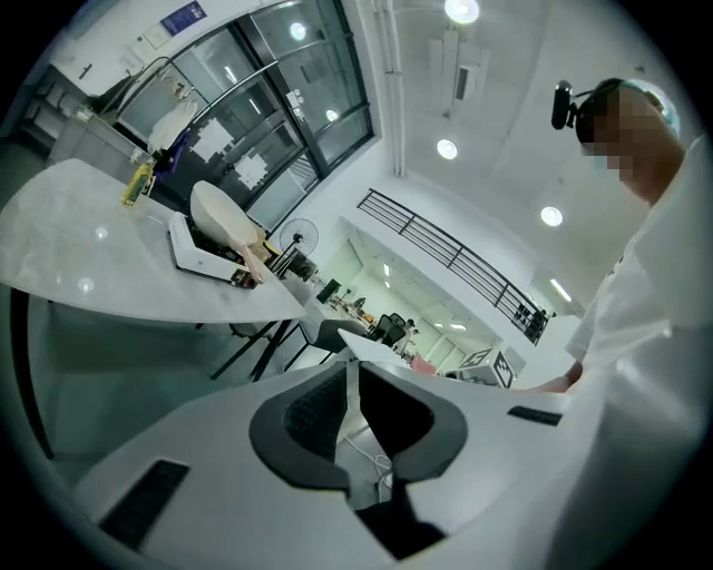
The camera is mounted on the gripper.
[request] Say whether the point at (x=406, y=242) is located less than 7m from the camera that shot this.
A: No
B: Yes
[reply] B
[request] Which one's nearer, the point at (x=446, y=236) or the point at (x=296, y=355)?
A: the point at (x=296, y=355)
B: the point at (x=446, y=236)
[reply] A
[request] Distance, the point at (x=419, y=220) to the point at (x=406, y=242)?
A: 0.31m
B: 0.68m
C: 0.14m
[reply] B
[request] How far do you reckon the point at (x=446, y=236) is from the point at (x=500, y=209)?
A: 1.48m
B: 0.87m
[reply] A
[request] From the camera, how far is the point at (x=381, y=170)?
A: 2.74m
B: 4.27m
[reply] B
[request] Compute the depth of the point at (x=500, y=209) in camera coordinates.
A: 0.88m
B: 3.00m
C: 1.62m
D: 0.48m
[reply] B
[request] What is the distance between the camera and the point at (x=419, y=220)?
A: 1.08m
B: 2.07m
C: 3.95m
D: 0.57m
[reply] C
